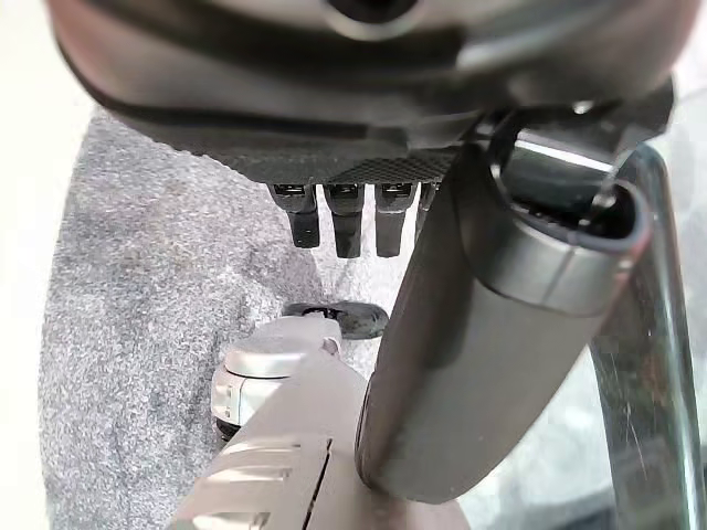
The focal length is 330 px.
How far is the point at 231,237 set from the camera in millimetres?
566

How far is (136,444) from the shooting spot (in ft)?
1.754

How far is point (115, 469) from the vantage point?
52.9 centimetres

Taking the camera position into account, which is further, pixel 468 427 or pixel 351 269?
pixel 351 269

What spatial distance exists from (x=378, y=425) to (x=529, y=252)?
6.0 cm

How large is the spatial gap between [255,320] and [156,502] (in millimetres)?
324

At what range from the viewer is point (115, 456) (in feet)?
1.737

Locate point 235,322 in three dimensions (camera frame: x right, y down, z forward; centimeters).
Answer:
(-22.3, 7.3, 56.3)

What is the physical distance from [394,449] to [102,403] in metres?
0.635

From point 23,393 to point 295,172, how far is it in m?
0.710

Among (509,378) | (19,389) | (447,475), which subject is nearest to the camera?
(509,378)

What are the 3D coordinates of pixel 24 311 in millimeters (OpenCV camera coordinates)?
(-535, 51, 518)

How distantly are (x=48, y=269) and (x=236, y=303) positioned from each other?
0.288m

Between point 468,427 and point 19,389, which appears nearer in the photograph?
point 468,427

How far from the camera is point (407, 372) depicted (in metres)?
0.071

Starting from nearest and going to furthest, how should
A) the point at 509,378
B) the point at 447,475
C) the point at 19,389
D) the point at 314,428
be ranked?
the point at 509,378 → the point at 447,475 → the point at 314,428 → the point at 19,389

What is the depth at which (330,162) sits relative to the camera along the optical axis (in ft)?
0.218

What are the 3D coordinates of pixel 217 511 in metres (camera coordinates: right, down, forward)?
(-0.054, 0.083, 0.120)

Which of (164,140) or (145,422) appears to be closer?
(164,140)

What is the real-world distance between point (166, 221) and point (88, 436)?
35.8 cm

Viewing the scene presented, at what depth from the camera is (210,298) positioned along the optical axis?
1.826 feet

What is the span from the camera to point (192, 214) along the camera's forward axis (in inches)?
21.91

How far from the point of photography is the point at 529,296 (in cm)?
5.0
